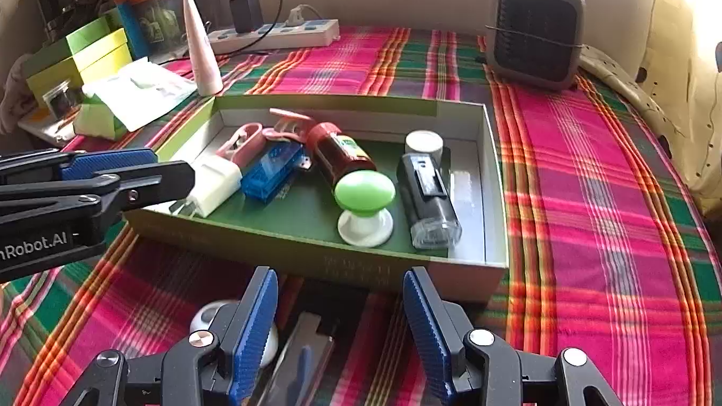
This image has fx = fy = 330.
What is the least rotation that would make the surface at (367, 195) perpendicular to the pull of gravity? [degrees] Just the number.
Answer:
4
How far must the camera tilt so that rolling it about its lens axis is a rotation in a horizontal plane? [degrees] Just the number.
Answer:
44
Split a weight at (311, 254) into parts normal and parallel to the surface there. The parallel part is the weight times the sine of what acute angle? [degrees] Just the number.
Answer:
90
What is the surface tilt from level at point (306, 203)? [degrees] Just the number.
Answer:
2
